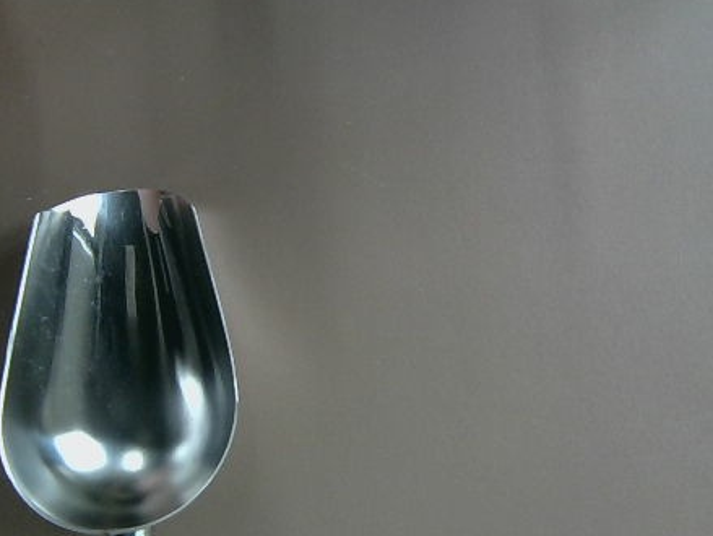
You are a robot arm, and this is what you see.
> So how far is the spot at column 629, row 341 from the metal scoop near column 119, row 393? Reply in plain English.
~9.4 inches
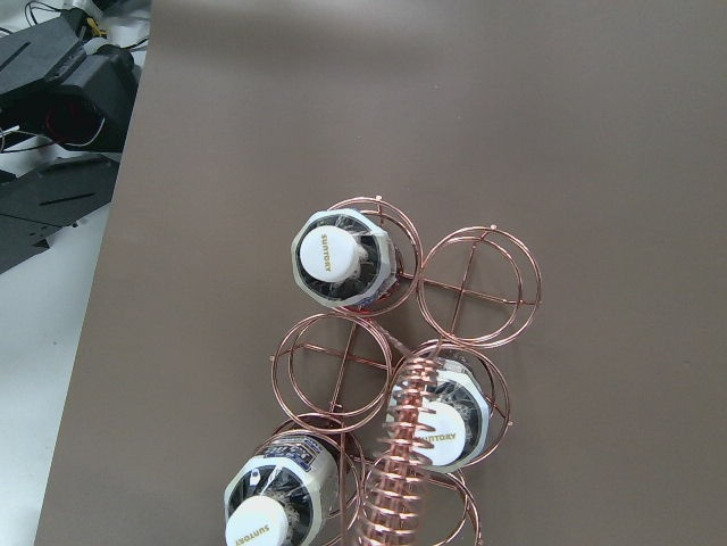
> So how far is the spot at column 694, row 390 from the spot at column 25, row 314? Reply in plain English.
~27.9 inches
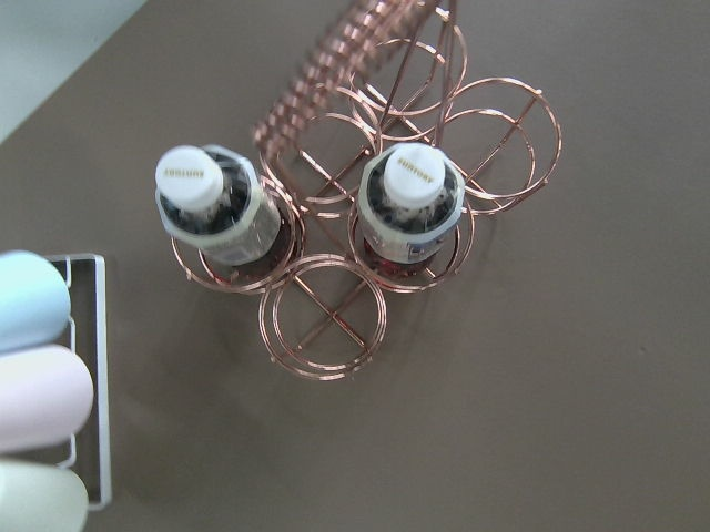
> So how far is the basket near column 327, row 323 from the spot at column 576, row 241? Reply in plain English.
~9.6 inches
